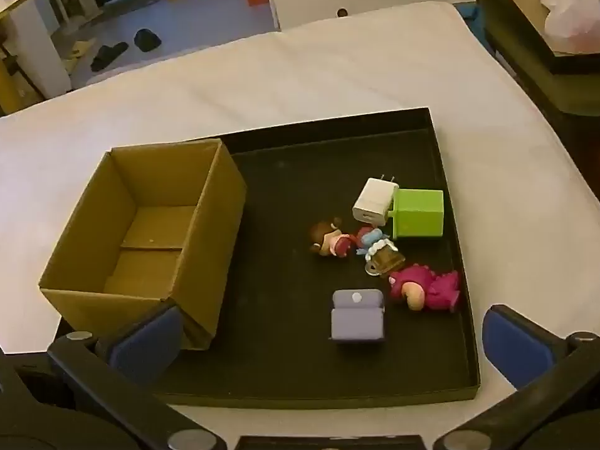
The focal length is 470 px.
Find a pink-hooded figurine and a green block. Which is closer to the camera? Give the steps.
Pink-hooded figurine: pixel (431, 291), depth ≈ 39.0 cm
Green block: pixel (417, 214), depth ≈ 43.1 cm
Depths: 39.0 < 43.1
Answer: pink-hooded figurine
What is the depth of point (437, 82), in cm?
65.3
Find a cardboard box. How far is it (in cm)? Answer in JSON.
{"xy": [148, 235], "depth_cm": 51.3}
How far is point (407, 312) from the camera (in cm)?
40.3
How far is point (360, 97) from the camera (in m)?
0.662
